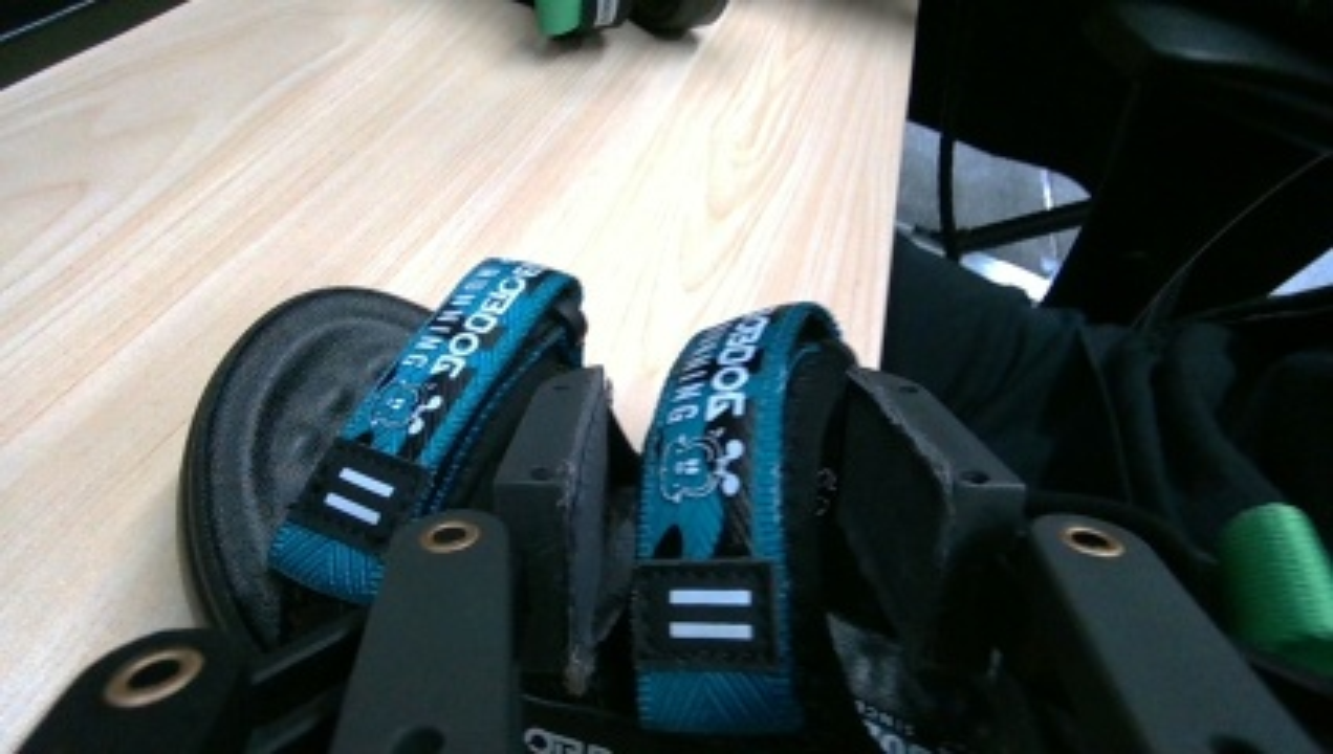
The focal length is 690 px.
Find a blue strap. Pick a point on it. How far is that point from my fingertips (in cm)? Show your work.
Where the fingertips would meet: pixel (724, 422), depth ~ 11.4 cm
Blue strap: pixel (507, 322), depth ~ 11.8 cm
Forward = object depth - fingertip depth = 11.8 - 11.4 = 0.4 cm
Right of the fingertips ~ -3.7 cm
Down from the fingertips ~ -1.7 cm
Distance = sqrt(forward**2 + right**2 + down**2) = sqrt(0.4**2 + (-3.7)**2 + (-1.7)**2) = 4.1 cm
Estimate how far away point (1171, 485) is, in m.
0.255
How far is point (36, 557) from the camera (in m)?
0.136
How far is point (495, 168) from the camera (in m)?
0.242
